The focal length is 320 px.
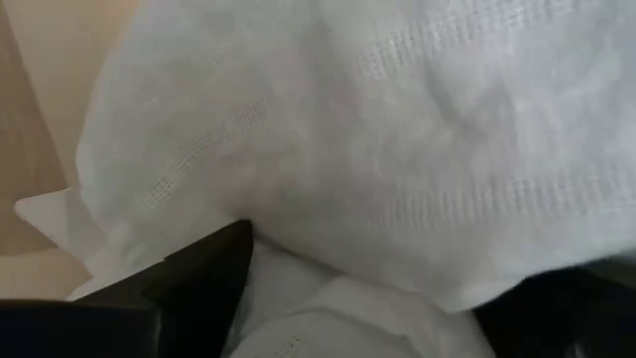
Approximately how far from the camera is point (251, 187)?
0.092m

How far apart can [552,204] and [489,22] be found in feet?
0.125

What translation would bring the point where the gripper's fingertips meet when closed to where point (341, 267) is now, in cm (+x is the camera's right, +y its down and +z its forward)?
(-0.5, 0.5, -2.1)

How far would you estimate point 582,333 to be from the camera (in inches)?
2.38

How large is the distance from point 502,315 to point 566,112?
2.02 inches

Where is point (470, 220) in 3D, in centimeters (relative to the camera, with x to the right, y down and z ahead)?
(3.2, 0.9, 7.0)

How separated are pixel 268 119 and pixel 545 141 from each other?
2.48 inches

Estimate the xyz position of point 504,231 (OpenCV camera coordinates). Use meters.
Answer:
(0.039, 0.011, 0.068)

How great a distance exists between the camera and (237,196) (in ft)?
0.310

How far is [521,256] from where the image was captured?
68 mm

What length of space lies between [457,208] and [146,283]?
67 mm

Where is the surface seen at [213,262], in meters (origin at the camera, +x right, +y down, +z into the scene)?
(-0.027, 0.020, 0.078)

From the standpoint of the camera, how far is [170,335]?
0.062 meters

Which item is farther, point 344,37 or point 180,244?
point 180,244

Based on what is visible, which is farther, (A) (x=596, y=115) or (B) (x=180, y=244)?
(B) (x=180, y=244)

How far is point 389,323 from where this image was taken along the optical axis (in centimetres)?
7.5

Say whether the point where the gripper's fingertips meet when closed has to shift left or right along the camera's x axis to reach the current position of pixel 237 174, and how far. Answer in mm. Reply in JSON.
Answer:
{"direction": "left", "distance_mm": 35}

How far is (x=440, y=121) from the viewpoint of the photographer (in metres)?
0.069

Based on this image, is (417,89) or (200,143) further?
(200,143)

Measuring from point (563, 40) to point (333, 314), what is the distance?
0.246ft

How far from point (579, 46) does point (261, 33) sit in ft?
0.225

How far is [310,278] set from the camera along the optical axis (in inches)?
3.50

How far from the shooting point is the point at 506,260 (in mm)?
69

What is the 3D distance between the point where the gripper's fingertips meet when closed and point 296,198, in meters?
0.031
